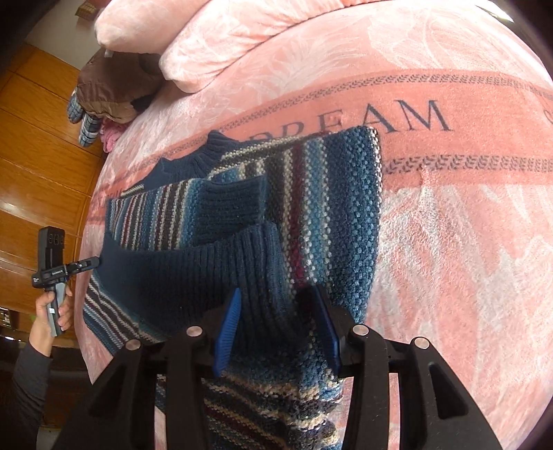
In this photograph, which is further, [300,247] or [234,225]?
[234,225]

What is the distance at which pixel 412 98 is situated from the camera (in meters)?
0.134

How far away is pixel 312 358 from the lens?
4.10 inches

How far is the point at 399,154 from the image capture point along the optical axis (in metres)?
0.133

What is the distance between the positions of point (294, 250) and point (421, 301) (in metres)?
0.089

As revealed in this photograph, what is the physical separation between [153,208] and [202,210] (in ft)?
0.341

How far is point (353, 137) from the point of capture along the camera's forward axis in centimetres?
12.5

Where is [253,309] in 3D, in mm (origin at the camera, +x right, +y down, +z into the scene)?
(-14, 46, 128)

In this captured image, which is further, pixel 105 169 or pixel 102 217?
pixel 105 169

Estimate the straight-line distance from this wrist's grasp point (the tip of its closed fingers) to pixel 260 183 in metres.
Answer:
0.083

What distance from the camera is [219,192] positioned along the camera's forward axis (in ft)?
0.587

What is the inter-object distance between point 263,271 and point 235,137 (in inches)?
6.98

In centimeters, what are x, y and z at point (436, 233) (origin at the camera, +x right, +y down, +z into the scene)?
(10.5, -0.1, 11.0)

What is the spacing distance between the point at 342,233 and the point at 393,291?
51 mm

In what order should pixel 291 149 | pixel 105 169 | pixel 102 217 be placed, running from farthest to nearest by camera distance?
pixel 105 169, pixel 102 217, pixel 291 149

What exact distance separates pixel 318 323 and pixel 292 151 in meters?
0.121

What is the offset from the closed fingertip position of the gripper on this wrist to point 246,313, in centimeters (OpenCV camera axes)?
(-2.0, 1.3, 0.0)

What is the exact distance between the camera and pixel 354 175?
121 millimetres

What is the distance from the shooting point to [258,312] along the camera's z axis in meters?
0.126

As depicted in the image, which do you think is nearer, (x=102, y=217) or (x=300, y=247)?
(x=300, y=247)

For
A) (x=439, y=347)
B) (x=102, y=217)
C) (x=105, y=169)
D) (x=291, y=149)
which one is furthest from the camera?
(x=105, y=169)

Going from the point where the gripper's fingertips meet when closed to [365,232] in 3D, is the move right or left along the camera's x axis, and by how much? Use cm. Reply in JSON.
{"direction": "right", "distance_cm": 4.9}

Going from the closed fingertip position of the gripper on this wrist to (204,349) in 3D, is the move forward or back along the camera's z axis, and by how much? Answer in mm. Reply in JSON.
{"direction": "back", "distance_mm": 59}

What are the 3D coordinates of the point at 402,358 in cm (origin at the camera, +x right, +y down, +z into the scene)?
(4.9, 4.7, 6.2)

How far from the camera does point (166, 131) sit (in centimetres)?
35.2

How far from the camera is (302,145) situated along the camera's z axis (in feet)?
0.488

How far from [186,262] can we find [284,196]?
0.101 metres
